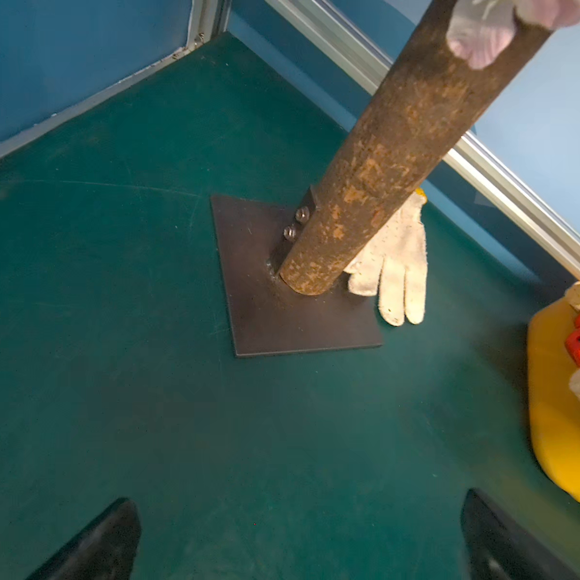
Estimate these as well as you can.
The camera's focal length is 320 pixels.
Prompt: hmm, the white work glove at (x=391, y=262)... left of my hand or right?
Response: right

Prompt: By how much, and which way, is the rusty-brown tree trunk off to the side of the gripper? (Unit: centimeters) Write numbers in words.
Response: right by six centimetres

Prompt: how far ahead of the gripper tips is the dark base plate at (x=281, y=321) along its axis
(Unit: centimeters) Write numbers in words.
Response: seventeen centimetres

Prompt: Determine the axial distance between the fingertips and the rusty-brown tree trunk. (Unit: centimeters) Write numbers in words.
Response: eleven centimetres

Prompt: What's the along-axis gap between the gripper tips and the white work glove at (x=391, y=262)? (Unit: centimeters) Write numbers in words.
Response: twenty-seven centimetres

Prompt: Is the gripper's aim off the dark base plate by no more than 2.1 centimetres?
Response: no

